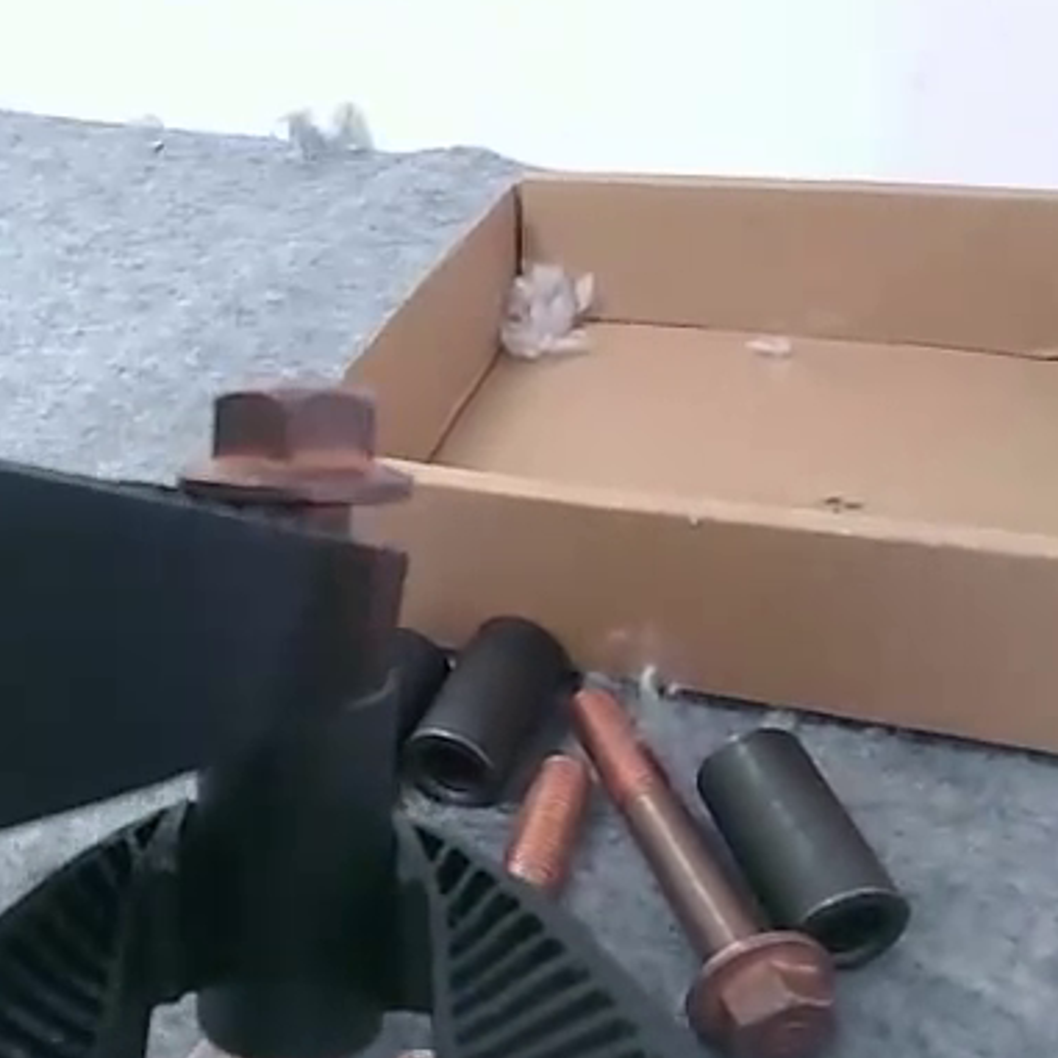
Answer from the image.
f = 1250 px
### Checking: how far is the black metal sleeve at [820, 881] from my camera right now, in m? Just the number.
0.18

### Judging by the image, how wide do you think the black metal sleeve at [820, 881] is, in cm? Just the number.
2

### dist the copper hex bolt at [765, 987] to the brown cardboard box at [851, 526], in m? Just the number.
0.07

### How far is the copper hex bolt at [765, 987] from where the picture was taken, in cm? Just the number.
17

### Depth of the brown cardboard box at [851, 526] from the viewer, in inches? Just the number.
8

